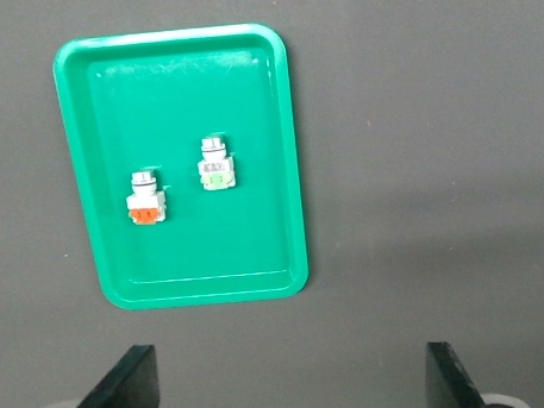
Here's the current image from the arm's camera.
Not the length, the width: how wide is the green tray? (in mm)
260 millimeters.

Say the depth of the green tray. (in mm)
547 millimeters.

